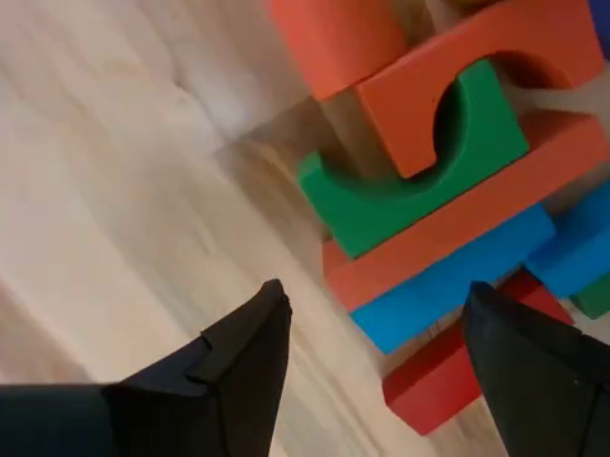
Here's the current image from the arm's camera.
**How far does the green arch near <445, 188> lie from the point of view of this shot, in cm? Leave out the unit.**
11.2

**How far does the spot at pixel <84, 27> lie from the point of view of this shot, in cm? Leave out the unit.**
12.3

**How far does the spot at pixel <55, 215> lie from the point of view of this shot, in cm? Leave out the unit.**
14.3

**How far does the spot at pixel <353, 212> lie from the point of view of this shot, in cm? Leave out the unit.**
11.6

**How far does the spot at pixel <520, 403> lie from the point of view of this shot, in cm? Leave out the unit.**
7.5

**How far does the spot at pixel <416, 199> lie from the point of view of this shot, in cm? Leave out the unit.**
11.4

